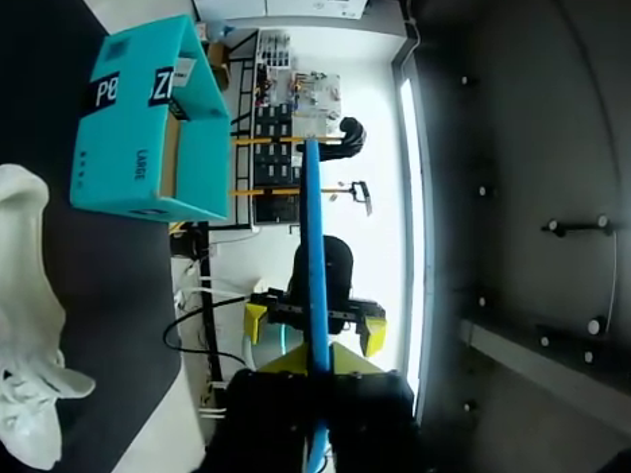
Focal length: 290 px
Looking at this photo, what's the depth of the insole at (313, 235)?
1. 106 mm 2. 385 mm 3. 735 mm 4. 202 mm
1
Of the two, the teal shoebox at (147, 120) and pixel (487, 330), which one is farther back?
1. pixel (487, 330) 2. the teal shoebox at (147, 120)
1
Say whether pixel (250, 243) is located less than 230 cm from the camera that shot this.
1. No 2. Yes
1
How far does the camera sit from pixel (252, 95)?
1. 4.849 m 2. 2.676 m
2
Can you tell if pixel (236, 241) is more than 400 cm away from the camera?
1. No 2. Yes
1
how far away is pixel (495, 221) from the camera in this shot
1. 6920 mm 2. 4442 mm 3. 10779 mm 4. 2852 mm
4
